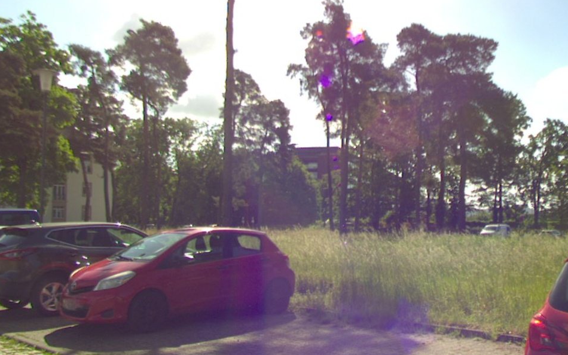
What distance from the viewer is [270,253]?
34.3ft

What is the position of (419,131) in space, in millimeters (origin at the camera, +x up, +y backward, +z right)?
(4006, -53019, 12265)

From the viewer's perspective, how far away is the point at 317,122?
56.6 m

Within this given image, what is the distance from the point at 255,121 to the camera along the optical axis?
258ft

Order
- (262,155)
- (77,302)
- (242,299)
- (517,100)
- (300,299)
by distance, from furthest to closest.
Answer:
(262,155), (517,100), (300,299), (242,299), (77,302)

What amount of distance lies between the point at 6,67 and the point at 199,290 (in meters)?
37.6

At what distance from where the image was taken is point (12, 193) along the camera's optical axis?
2145 inches

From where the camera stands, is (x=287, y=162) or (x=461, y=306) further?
(x=287, y=162)

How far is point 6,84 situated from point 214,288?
3537cm

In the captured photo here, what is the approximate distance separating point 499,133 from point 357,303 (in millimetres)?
47257

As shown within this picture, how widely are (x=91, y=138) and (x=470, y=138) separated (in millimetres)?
49544

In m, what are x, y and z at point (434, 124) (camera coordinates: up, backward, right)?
(4.65, -52.65, 13.53)

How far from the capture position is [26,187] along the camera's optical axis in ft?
171

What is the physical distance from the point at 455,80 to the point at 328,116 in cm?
1227

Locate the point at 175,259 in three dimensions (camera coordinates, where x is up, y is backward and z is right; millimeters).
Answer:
(-1211, -9222, -1631)

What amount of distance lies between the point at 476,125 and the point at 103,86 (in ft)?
140

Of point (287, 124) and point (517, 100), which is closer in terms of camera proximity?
point (517, 100)

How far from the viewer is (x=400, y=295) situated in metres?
9.74

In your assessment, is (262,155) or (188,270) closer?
(188,270)

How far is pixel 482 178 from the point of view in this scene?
50356mm

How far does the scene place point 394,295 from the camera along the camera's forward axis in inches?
393

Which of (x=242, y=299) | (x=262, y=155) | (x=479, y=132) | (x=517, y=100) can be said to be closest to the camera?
(x=242, y=299)

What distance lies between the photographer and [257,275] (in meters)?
10.1
